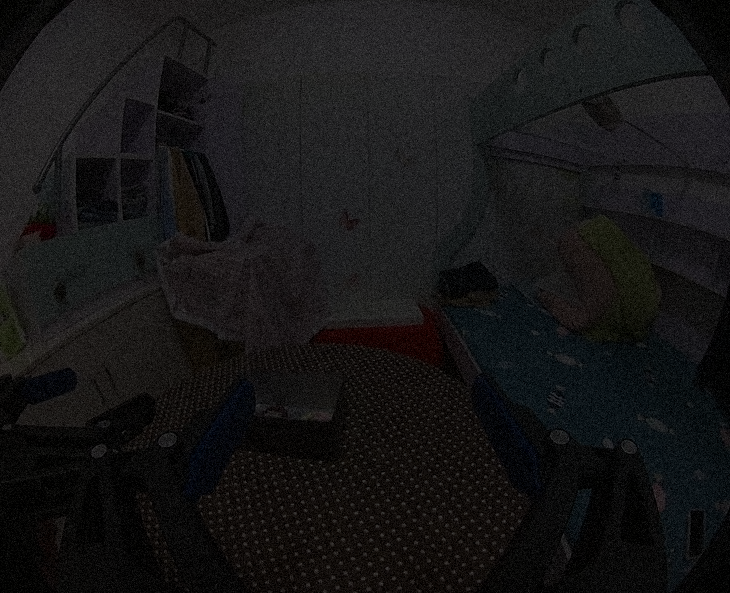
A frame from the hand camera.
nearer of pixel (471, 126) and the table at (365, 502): The table at (365, 502)
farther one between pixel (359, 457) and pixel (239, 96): Pixel (239, 96)
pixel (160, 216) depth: 1.04 m
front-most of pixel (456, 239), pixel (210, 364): Pixel (210, 364)
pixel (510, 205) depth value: 1.55 m
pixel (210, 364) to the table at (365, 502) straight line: 1.13 m
